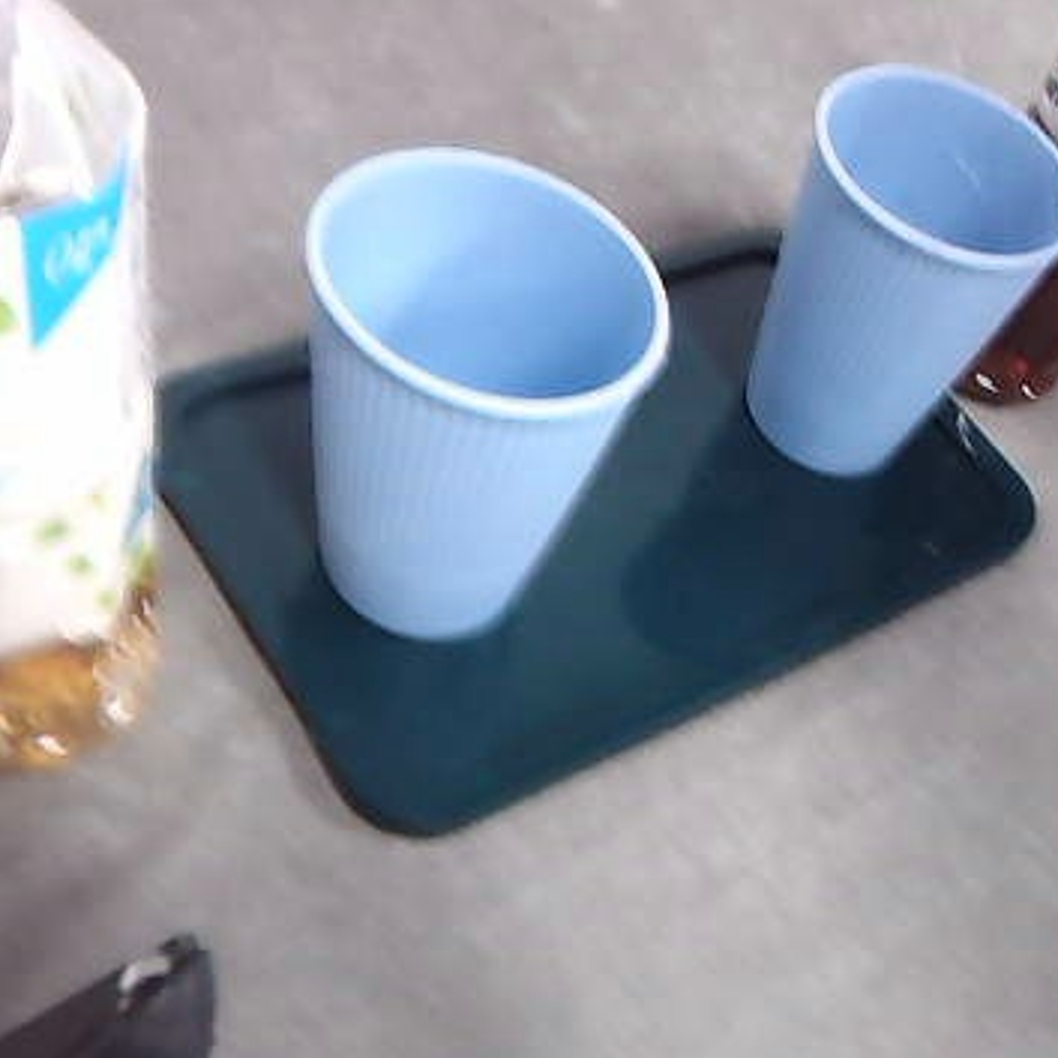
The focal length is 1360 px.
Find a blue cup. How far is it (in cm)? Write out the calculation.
Pixel: (939, 205)
Opposite edges: (871, 469), (970, 85)
Span in the image = sqrt((970 - 871)^2 + (469 - 85)^2) = 397 px
Actual span: about 12.5 cm
Distance = focal length * actual span / span in the image = 1360 * 12.5 / 397 = 42.8 cm
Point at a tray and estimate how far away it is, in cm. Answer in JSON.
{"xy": [711, 564], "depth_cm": 43.1}
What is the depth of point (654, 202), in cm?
52.9
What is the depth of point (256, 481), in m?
0.393
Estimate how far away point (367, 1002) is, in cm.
32.7
